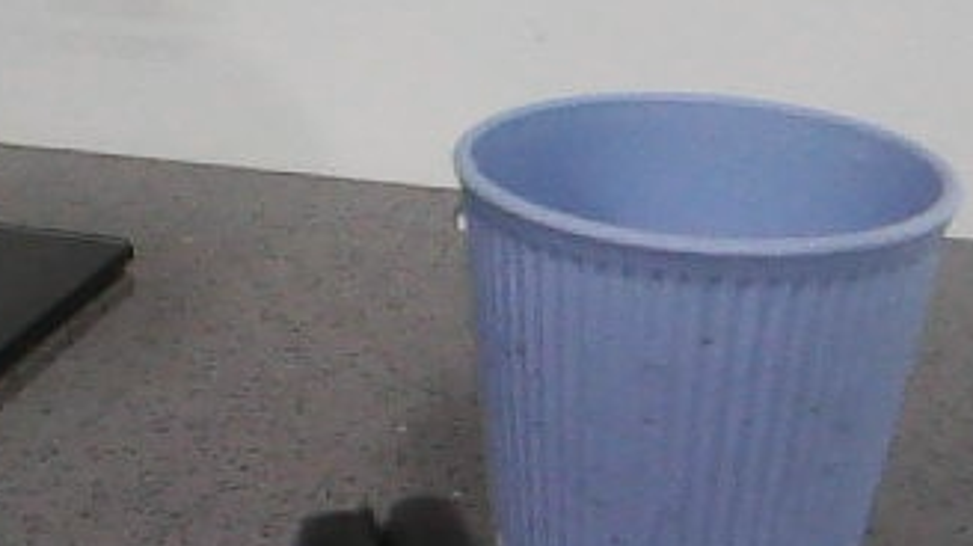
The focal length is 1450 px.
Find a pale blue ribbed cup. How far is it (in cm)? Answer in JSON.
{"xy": [701, 265], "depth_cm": 20.8}
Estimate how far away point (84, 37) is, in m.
0.58
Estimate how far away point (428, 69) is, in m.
0.55
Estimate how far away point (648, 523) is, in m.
0.23
